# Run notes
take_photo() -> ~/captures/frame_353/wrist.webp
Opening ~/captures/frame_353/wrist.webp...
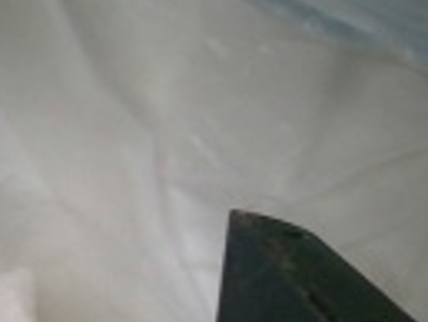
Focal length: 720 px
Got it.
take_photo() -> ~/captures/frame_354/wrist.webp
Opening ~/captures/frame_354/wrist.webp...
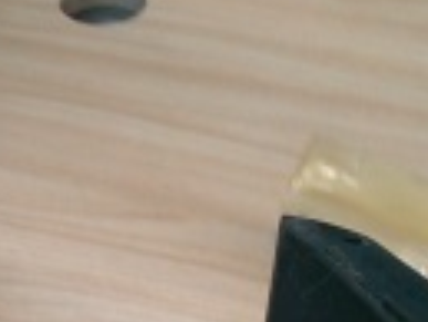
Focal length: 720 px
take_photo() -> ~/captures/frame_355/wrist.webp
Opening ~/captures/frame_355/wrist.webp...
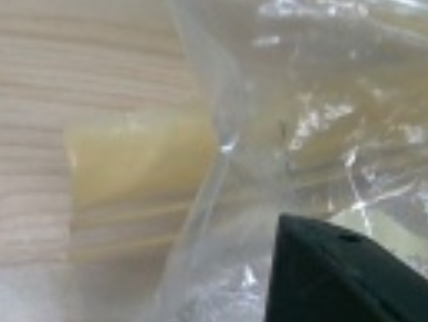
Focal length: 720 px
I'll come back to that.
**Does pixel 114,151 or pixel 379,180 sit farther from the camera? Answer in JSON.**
{"result": "pixel 379,180"}

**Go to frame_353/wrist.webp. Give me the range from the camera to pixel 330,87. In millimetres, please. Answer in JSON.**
{"result_mm": 205}

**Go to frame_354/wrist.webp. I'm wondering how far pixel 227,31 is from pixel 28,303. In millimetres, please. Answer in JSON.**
{"result_mm": 203}

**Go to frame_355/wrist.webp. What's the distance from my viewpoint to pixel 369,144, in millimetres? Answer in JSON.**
{"result_mm": 174}

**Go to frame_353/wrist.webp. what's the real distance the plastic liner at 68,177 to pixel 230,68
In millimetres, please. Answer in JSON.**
{"result_mm": 92}

